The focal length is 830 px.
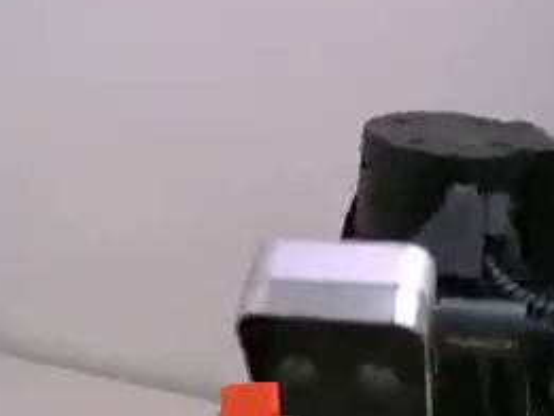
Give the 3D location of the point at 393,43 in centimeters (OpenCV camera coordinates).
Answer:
(12.1, -17.0, 86.1)

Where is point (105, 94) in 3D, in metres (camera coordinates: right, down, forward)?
(-0.189, -0.125, 0.911)

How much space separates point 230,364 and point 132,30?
1.338 ft

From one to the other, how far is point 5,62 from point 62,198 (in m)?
0.16

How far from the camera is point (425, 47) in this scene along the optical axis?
2.819ft

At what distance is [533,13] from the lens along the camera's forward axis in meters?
0.84

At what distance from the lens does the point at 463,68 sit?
2.827 ft

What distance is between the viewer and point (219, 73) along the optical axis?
2.923ft

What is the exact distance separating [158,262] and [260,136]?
19.5cm

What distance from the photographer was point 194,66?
2.927 feet

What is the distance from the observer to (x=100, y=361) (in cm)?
102.4

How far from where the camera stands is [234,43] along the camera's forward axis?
879mm

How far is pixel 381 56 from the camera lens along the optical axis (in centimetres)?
86.7

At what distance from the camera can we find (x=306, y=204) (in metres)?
0.93

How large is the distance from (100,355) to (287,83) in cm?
41.1

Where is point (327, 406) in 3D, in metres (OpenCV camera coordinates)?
(0.011, 0.045, 0.186)
